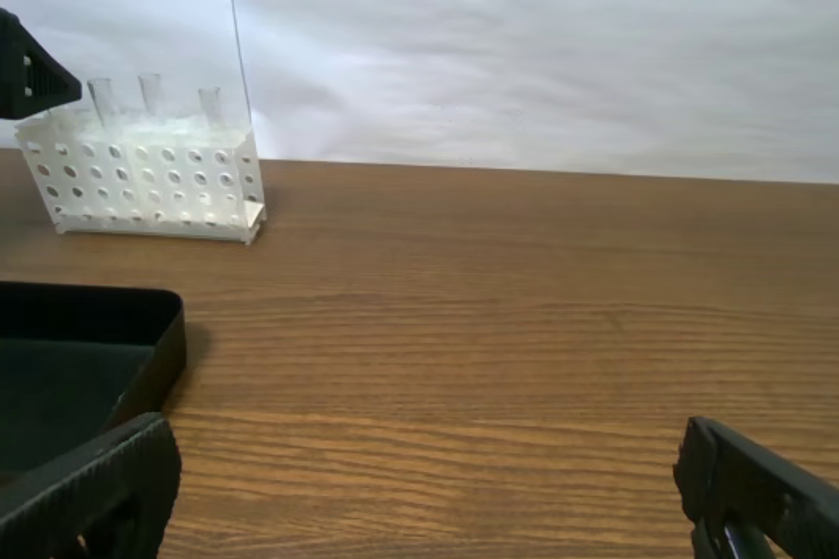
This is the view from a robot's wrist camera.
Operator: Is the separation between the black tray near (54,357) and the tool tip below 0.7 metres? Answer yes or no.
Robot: yes
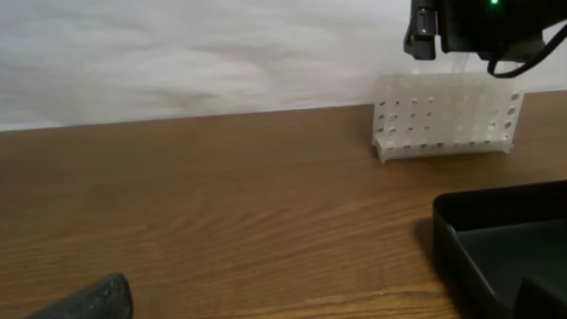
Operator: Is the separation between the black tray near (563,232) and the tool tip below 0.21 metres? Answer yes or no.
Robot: no
